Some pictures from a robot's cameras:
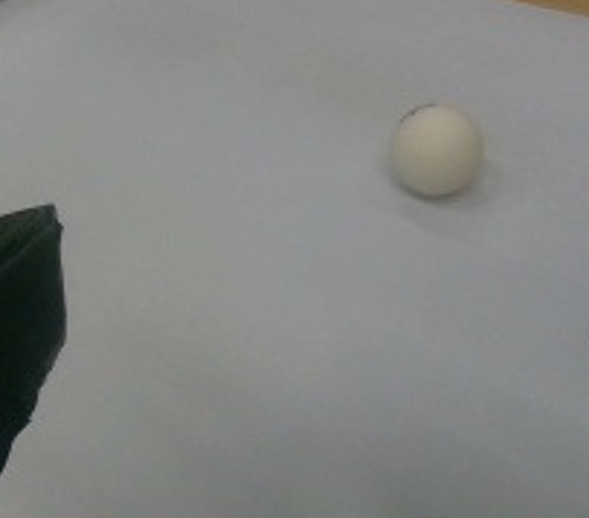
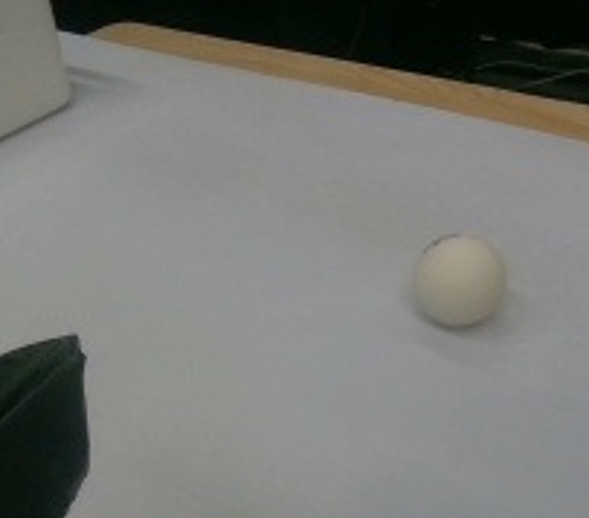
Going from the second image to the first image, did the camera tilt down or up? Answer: down
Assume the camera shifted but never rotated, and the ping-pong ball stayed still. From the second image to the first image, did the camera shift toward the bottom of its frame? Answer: yes
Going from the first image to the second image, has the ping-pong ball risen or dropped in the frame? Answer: dropped
